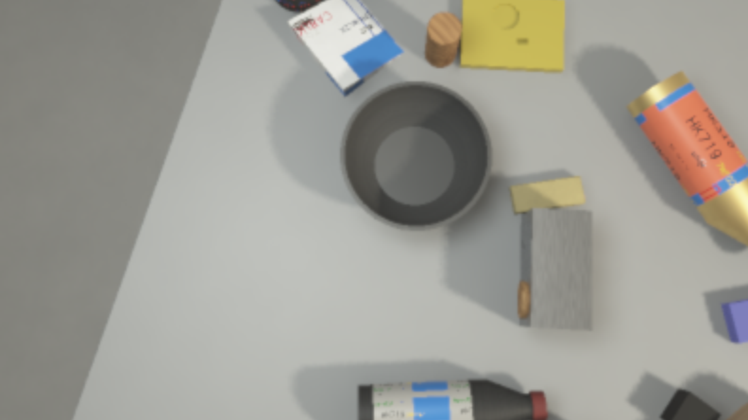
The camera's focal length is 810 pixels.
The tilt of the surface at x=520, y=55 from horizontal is 0°.
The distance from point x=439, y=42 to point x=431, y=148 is 12.4 centimetres.
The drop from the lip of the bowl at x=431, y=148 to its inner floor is 6.3 centimetres.
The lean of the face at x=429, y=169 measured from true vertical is 90°.
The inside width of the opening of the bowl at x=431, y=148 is 14.5 centimetres.
